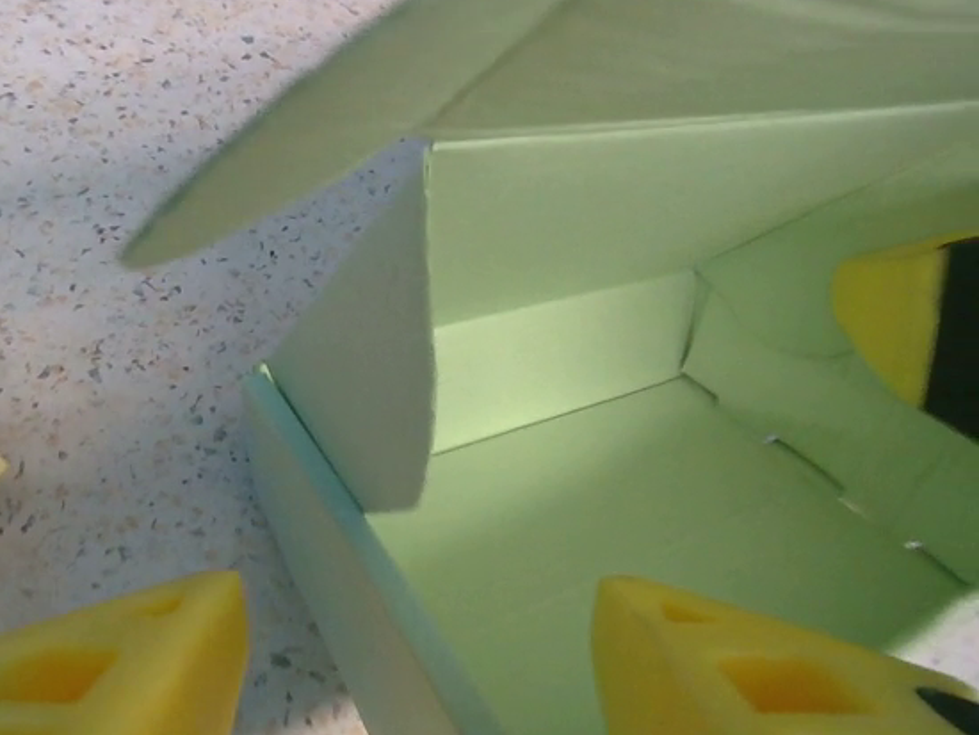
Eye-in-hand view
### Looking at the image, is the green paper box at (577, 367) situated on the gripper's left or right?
right

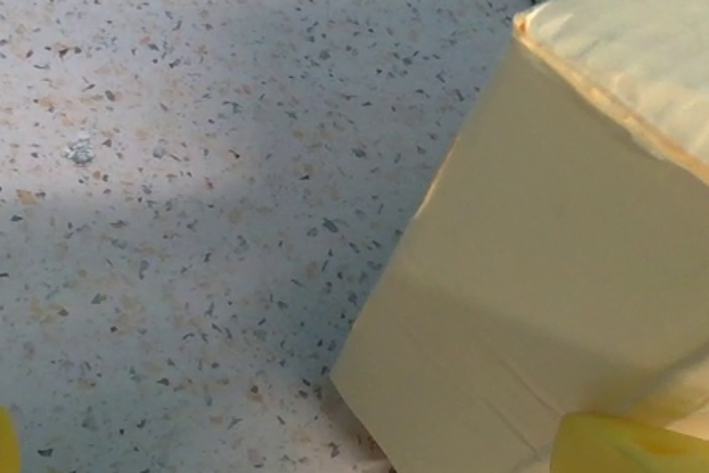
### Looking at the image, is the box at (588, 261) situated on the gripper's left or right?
right

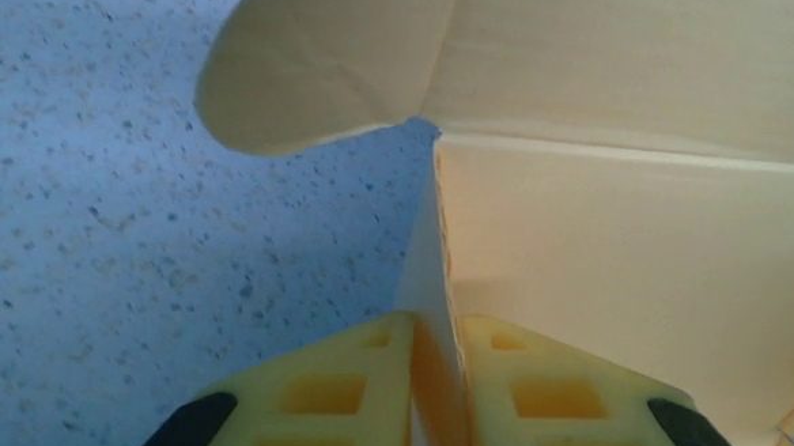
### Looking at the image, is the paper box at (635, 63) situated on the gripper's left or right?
right

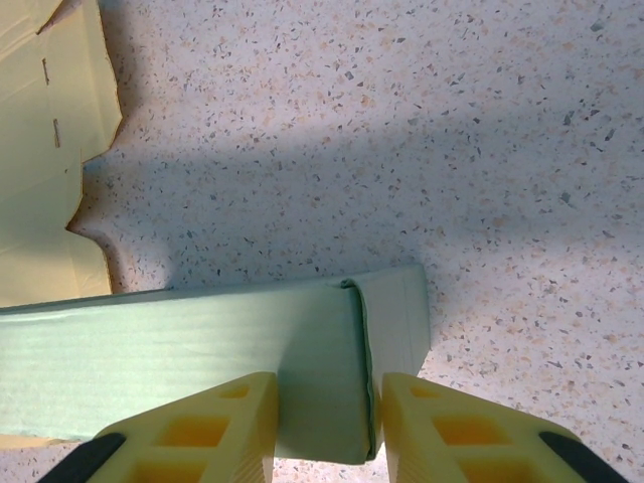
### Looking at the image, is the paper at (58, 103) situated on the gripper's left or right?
left

